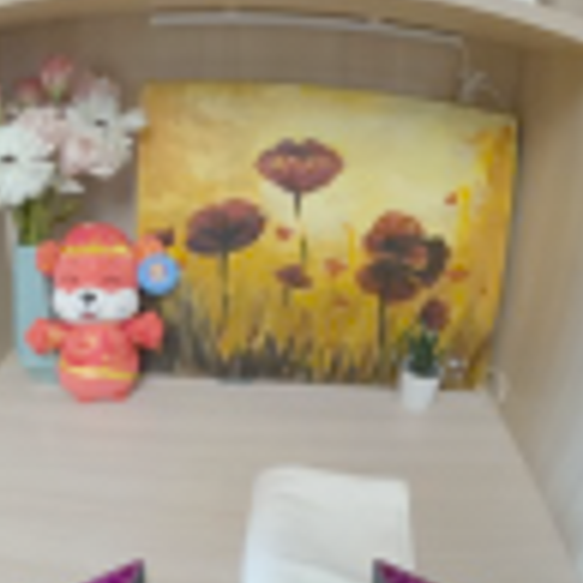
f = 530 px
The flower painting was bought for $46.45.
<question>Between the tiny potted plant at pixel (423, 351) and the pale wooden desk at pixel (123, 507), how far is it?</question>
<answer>16.6 in</answer>
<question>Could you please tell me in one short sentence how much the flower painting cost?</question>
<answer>The flower painting cost $46.45.</answer>
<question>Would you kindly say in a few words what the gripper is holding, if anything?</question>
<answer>Nothing at all</answer>
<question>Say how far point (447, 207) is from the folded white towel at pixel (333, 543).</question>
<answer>17.6 in</answer>
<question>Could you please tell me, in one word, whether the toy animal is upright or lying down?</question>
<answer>Upright</answer>
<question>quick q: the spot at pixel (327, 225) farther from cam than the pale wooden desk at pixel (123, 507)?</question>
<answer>yes</answer>
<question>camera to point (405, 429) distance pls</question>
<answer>25.5 in</answer>
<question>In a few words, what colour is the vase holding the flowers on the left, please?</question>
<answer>Pale blue-green</answer>
